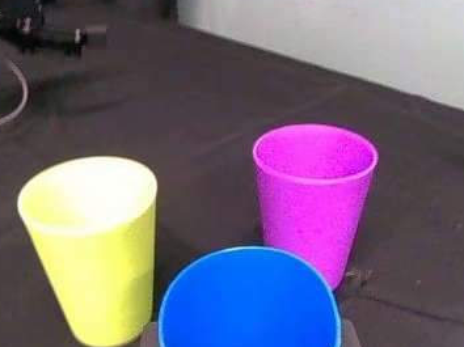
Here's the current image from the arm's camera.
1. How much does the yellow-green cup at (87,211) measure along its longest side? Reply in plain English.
Roughly 0.095m.
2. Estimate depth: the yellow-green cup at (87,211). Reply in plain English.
Maybe 0.268m.
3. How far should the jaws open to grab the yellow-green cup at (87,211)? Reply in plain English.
Probably around 0.052m.
